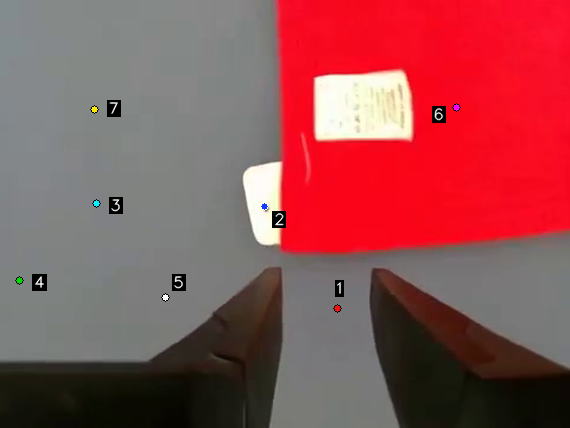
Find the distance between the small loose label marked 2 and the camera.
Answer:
About 17.1 cm
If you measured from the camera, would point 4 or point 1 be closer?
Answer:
Point 1
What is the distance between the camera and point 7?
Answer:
About 18.1 cm
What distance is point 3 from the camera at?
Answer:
About 18.6 cm
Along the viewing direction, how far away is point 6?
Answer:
About 15.2 cm
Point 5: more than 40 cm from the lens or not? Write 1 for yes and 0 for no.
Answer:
0
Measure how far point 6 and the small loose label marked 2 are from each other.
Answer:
About 8.9 cm
